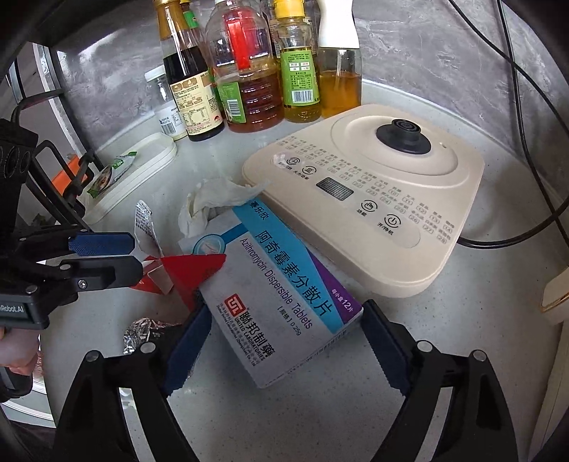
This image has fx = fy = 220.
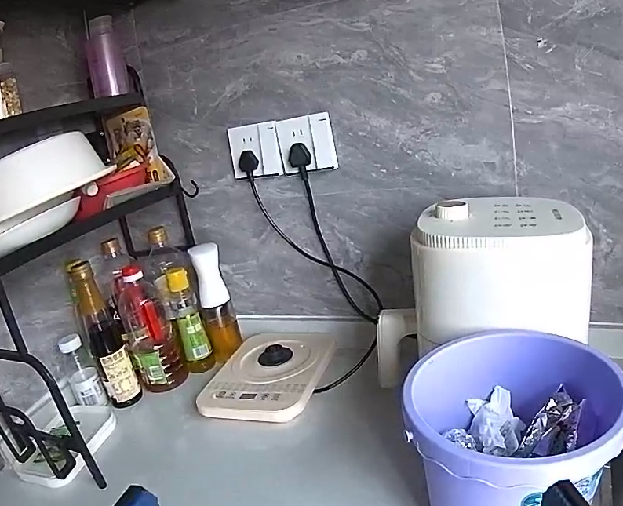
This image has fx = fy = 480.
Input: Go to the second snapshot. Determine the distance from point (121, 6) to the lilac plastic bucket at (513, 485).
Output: 92.8 cm
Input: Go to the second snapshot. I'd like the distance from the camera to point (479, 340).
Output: 43.9 cm
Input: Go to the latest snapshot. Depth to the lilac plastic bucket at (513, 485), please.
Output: 27.4 cm
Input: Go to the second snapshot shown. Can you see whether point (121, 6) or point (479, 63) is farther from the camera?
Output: Point (121, 6)
